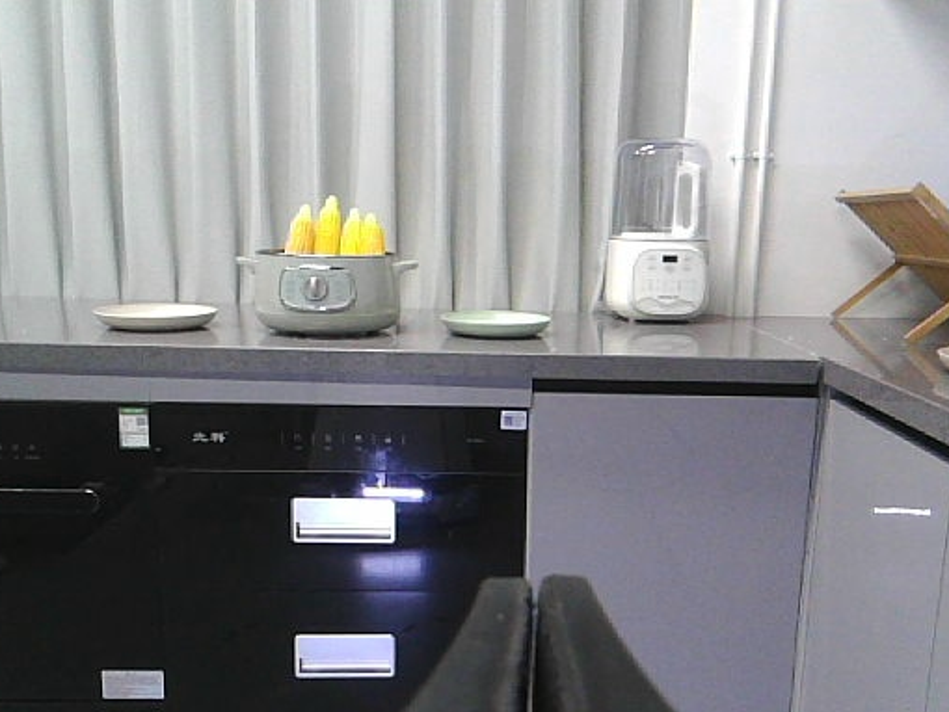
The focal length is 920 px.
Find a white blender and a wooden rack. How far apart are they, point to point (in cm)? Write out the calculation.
White blender: at (655, 266), depth ≈ 183.7 cm
Wooden rack: at (933, 244), depth ≈ 173.3 cm
Gap across the image ≈ 50.1 cm
Depth gap = 183.7 - 173.3 = 10.4 cm
Straight-line distance = sqrt(gap across the image^2 + depth gap^2) = sqrt(50.1^2 + 10.4^2) = 51.2 cm
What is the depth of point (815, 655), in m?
1.489
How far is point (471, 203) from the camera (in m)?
2.016
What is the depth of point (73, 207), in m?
1.954
